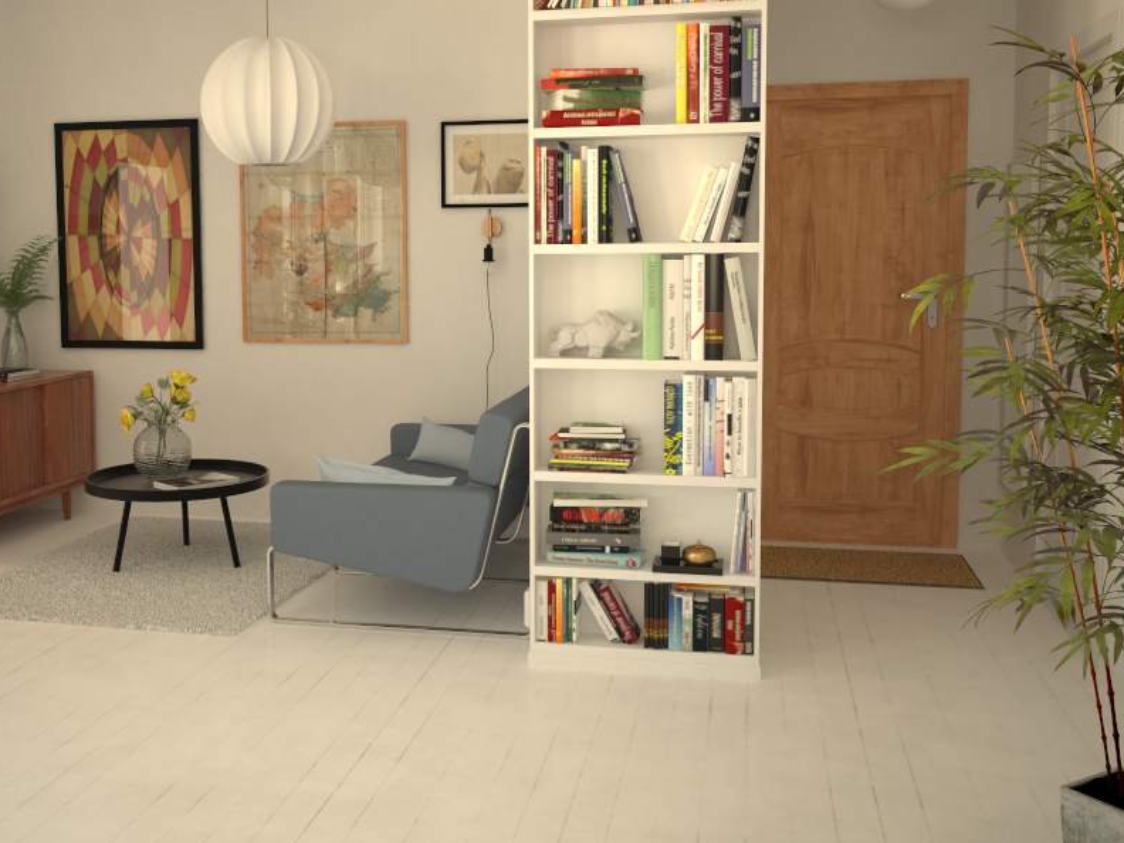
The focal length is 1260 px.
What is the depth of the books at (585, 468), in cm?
402.1
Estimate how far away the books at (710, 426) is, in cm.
391.9
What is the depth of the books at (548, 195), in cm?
400.7
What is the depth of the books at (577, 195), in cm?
397.0
